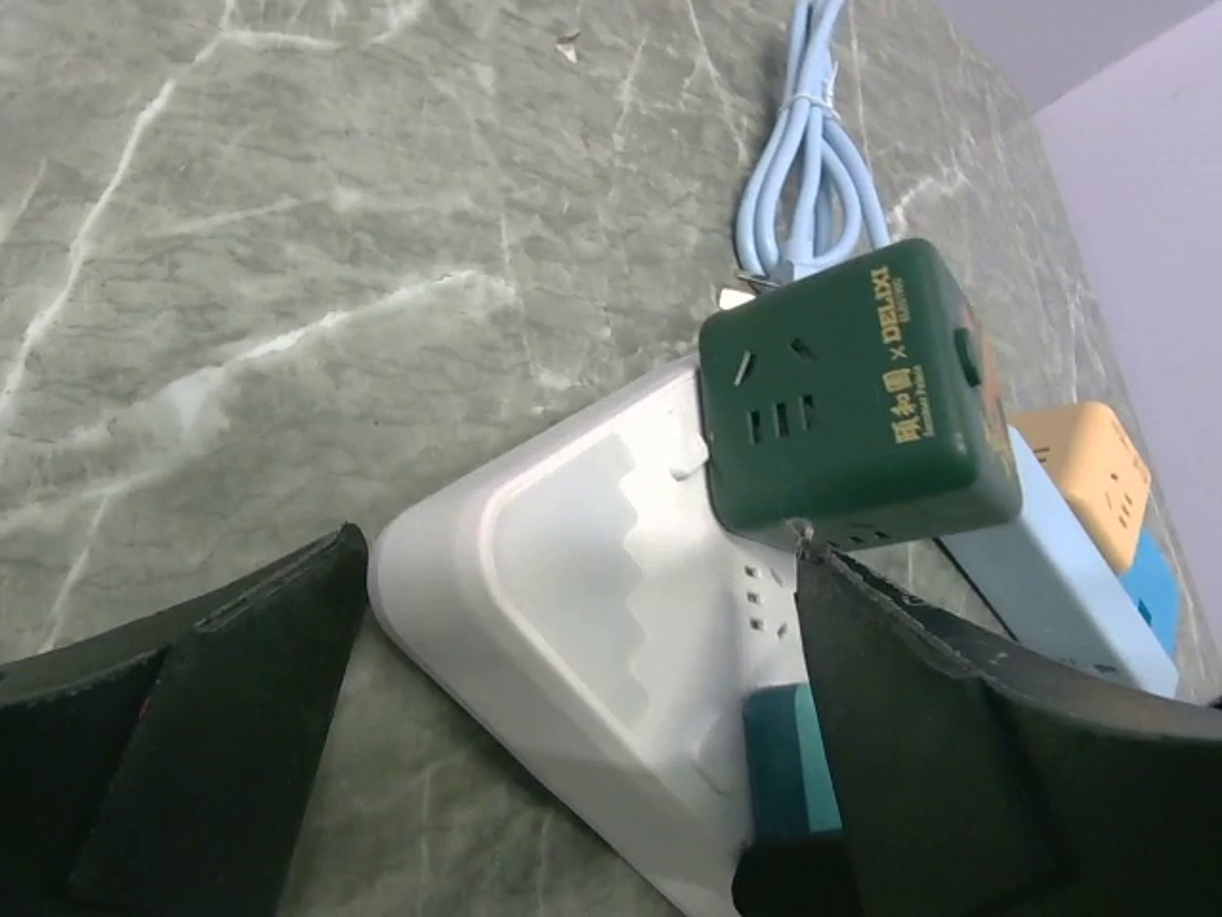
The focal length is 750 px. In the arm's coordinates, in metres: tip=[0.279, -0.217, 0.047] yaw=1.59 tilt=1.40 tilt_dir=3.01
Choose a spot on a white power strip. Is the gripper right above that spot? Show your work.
White power strip: pixel (573, 612)
Going straight down, the gripper lands at: (578, 552)
Error right in the image: about -0.008 m
Error up in the image: about -0.016 m
Image right, in the arm's axes = (cos(yaw), sin(yaw)) = (cos(1.59), sin(1.59)) = (-0.019, 1.000)
Image up, in the arm's axes = (-sin(yaw), cos(yaw)) = (-1.000, -0.019)
Move = error right * image right + error up * image up = -0.008 * (-0.019, 1.000) + (-0.016) * (-1.000, -0.019) = (0.016, -0.008) m
Target = tip + move = (0.279, -0.217) + (0.016, -0.008) = (0.295, -0.225) m
Length of the move = sqrt(0.016^2 + (-0.008)^2) = 0.018 m
Lined up (within 0.02 m)? 0.018 < 0.02, so yes
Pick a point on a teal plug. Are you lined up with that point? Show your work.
Teal plug: pixel (787, 755)
Going straight down, the gripper lands at: (578, 552)
Error right in the image: about 0.044 m
Error up in the image: about -0.037 m
Image right, in the arm's axes = (cos(yaw), sin(yaw)) = (cos(1.59), sin(1.59)) = (-0.019, 1.000)
Image up, in the arm's axes = (-sin(yaw), cos(yaw)) = (-1.000, -0.019)
Move = error right * image right + error up * image up = 0.044 * (-0.019, 1.000) + (-0.037) * (-1.000, -0.019) = (0.036, 0.045) m
Target = tip + move = (0.279, -0.217) + (0.036, 0.045) = (0.315, -0.172) m
Length of the move = sqrt(0.036^2 + 0.045^2) = 0.058 m
Lined up (within 0.02 m)? 0.058 >= 0.02, so no
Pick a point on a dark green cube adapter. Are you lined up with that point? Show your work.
Dark green cube adapter: pixel (850, 411)
Going straight down, the gripper lands at: (578, 552)
Error right in the image: about 0.035 m
Error up in the image: about 0.027 m
Image right, in the arm's axes = (cos(yaw), sin(yaw)) = (cos(1.59), sin(1.59)) = (-0.019, 1.000)
Image up, in the arm's axes = (-sin(yaw), cos(yaw)) = (-1.000, -0.019)
Move = error right * image right + error up * image up = 0.035 * (-0.019, 1.000) + 0.027 * (-1.000, -0.019) = (-0.028, 0.034) m
Target = tip + move = (0.279, -0.217) + (-0.028, 0.034) = (0.251, -0.183) m
Length of the move = sqrt((-0.028)^2 + 0.034^2) = 0.044 m
Lined up (within 0.02 m)? 0.044 >= 0.02, so no
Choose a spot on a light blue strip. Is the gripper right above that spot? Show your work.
Light blue strip: pixel (1070, 593)
Going straight down, the gripper lands at: (578, 552)
Error right in the image: about 0.241 m
Error up in the image: about 0.036 m (measured parallel to the ground, though from here the point appears below the landing spot)
Image right, in the arm's axes = (cos(yaw), sin(yaw)) = (cos(1.59), sin(1.59)) = (-0.019, 1.000)
Image up, in the arm's axes = (-sin(yaw), cos(yaw)) = (-1.000, -0.019)
Move = error right * image right + error up * image up = 0.241 * (-0.019, 1.000) + 0.036 * (-1.000, -0.019) = (-0.041, 0.240) m
Target = tip + move = (0.279, -0.217) + (-0.041, 0.240) = (0.238, 0.023) m
Length of the move = sqrt((-0.041)^2 + 0.240^2) = 0.243 m
Lined up (within 0.02 m)? 0.243 >= 0.02, so no
